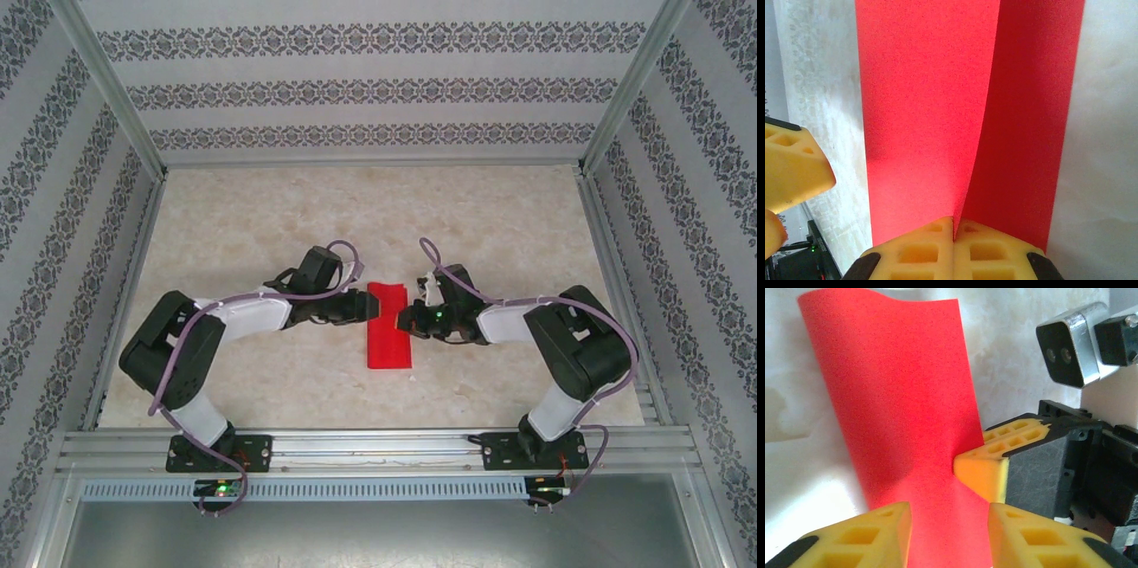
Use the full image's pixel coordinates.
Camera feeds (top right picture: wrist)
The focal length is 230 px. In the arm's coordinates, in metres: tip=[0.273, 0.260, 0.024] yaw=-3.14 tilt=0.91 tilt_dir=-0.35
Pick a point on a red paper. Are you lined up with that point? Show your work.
Red paper: at (922, 105)
Going straight down, the gripper lands at: (976, 218)
Offset right in the image ≈ -0.038 m
Offset up in the image ≈ 0.049 m
Image right, in the arm's axes = (cos(yaw), sin(yaw)) = (cos(-3.14), sin(-3.14)) = (-1.000, -0.002)
Image up, in the arm's axes = (-sin(yaw), cos(yaw)) = (0.002, -1.000)
Move = offset right * image right + offset up * image up = -0.038 * (-1.000, -0.002) + 0.049 * (0.002, -1.000) = (0.038, -0.049) m
Goal = tip + move = (0.273, 0.260) + (0.038, -0.049) = (0.311, 0.211) m
Distance to move = sqrt(0.038^2 + (-0.049)^2) = 0.062 m
Lined up (within 0.02 m)? 0.062 >= 0.02, so no
